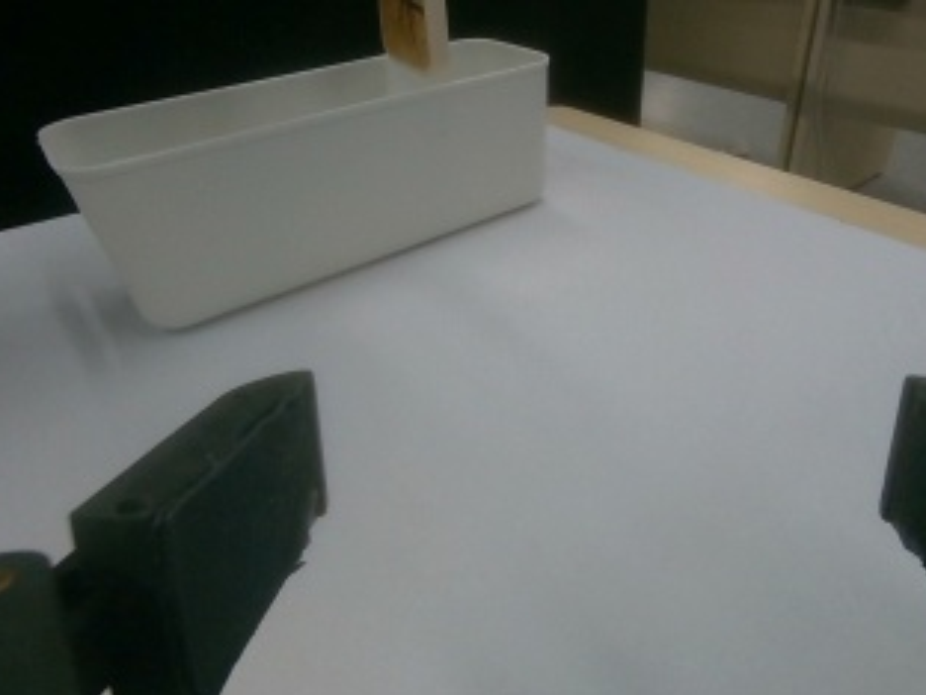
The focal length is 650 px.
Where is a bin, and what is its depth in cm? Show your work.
Location: (301, 185)
Edge pixels: (94, 233), (546, 69)
Size in pixels = sqrt((546 - 94)^2 + (233 - 69)^2) = 481 px
Actual size: about 26.1 cm
Depth = focal length * actual size / size in pixels = 650 * 26.1 / 481 = 35.3 cm
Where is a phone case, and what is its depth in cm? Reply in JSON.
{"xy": [411, 34], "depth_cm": 37.0}
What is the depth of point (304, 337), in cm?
33.3
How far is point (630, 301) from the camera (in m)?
0.349
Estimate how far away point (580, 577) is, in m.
0.216
